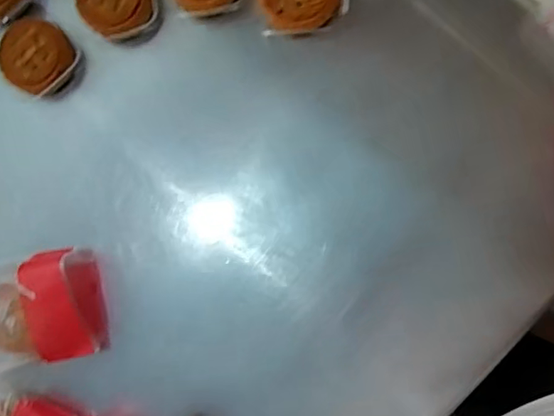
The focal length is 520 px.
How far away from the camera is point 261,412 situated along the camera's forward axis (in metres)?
0.457

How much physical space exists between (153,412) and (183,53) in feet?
1.066

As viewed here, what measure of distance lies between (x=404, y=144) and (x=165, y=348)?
0.287 m

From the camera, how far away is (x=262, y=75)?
47.3 cm

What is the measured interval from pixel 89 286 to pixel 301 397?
21.4 cm

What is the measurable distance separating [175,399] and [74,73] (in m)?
0.315

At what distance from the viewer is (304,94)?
1.555 ft

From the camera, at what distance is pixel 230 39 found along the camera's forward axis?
475 millimetres

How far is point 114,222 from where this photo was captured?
18.91 inches

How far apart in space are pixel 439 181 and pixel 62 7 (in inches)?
15.65

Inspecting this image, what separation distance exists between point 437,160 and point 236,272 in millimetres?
214

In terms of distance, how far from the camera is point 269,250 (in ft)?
1.542

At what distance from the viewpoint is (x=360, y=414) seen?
0.478 metres

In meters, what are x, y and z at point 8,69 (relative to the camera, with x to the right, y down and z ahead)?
(-0.248, -0.128, 0.475)

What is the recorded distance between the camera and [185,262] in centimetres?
47.1

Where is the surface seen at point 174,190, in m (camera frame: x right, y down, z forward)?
(-0.094, -0.016, 0.476)

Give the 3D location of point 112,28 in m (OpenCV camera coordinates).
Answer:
(-0.151, -0.165, 0.476)

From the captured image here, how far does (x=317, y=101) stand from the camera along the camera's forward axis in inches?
18.71
